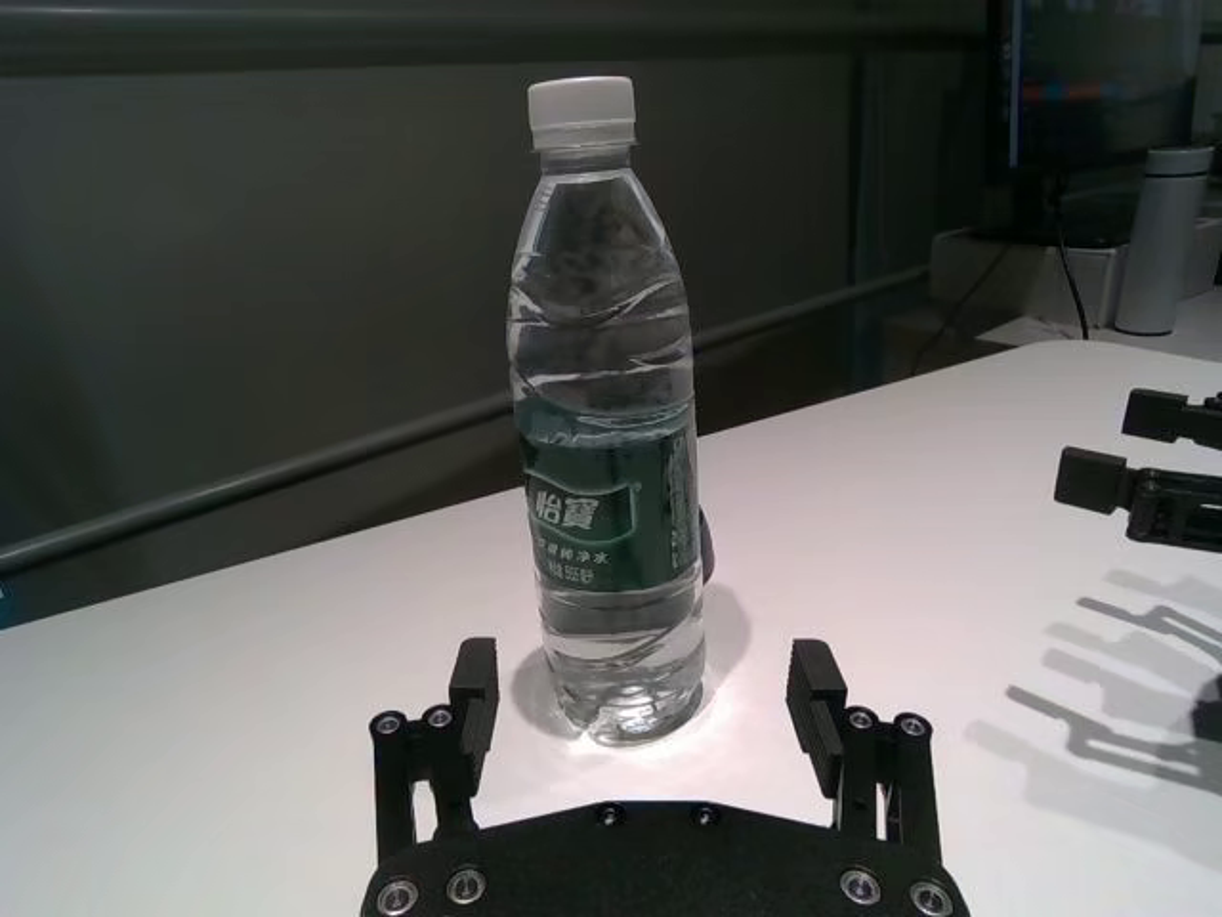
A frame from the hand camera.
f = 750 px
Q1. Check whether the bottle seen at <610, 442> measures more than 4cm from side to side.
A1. yes

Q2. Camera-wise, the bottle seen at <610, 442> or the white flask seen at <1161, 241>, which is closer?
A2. the bottle

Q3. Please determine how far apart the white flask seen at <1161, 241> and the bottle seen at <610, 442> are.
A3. 96.0cm

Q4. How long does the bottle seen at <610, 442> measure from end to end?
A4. 22.7cm

